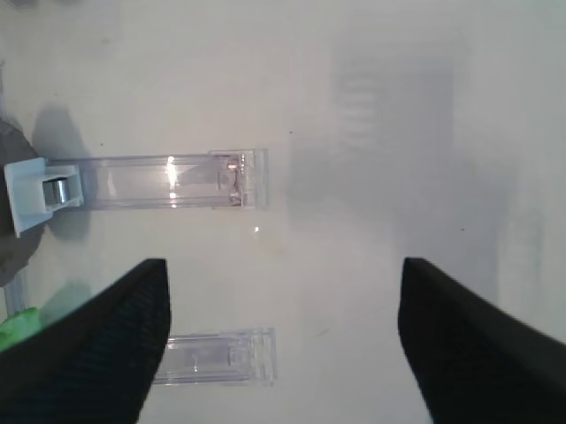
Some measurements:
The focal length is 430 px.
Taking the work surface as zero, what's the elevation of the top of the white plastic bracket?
48 mm

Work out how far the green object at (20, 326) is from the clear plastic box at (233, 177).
150 mm

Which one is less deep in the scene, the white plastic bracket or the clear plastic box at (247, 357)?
The white plastic bracket

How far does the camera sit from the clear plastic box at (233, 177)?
281 mm

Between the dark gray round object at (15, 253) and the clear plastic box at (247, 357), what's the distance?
160 mm

